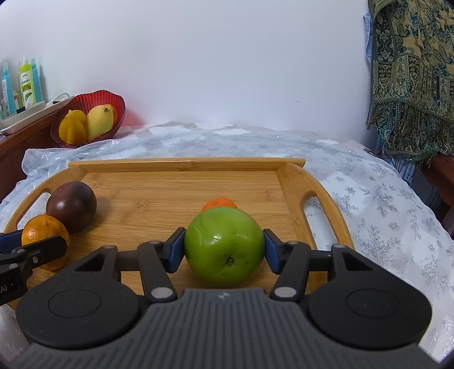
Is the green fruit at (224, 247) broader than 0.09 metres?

No

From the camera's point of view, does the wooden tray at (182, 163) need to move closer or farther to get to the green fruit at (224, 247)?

Closer

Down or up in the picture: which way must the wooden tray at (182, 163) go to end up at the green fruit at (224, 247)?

Down

